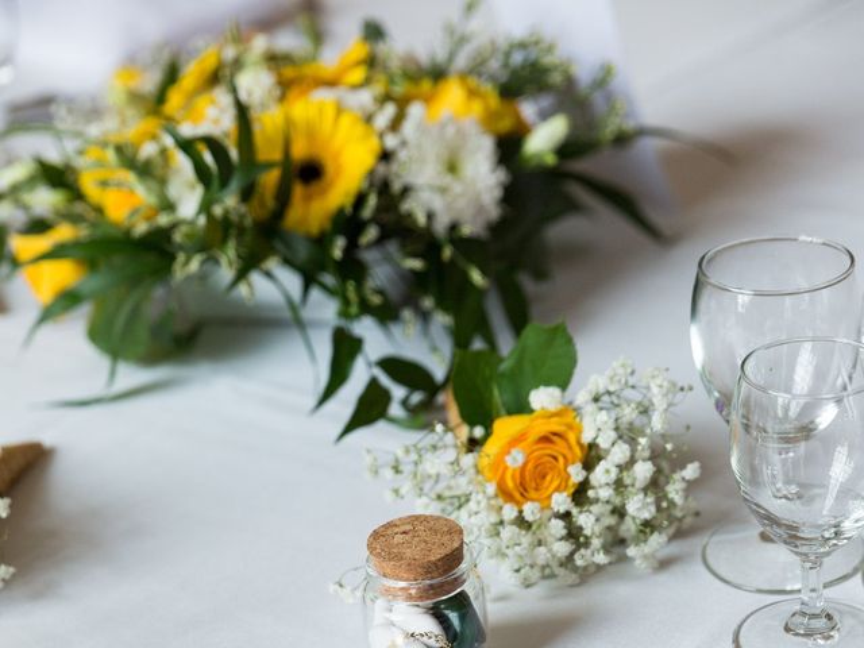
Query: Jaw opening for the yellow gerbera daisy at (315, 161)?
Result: 3.0 inches.
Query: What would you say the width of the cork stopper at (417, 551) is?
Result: 1.5 inches.
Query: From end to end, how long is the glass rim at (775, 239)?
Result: 2.6 inches.
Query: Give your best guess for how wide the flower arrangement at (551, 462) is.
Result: 5.5 inches.
